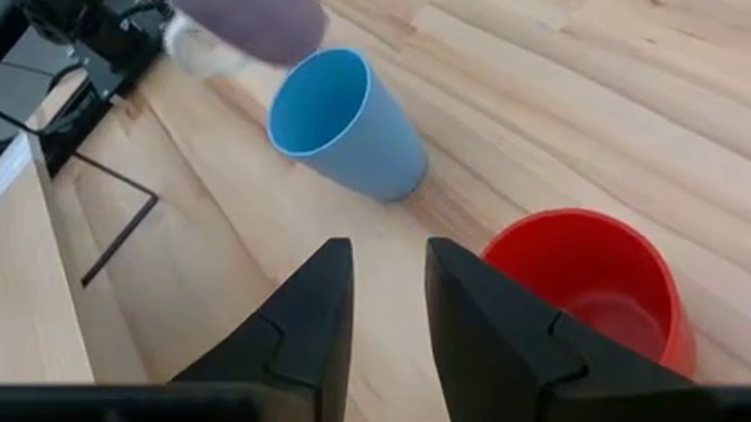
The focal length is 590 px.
By how much, and which way, is the red mug near column 569, row 252 off to the side of the gripper in inches? -> right: 3.9 in
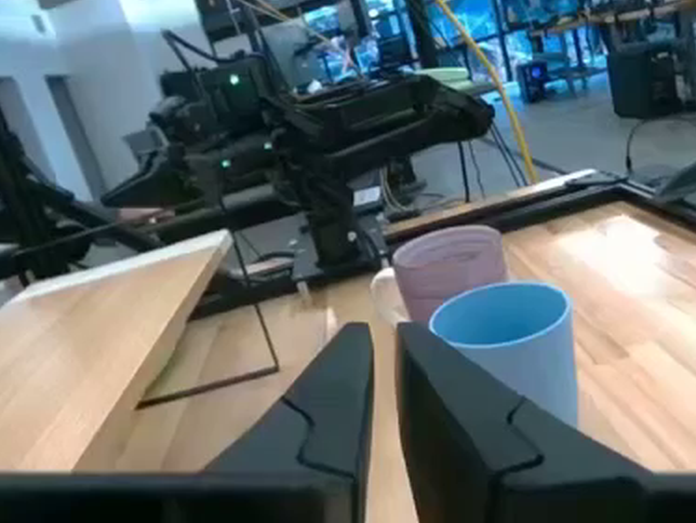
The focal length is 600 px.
By how much, and which way, is the pale purple mug near column 447, row 263 off to the side of the gripper in inches? -> right: 2.8 in
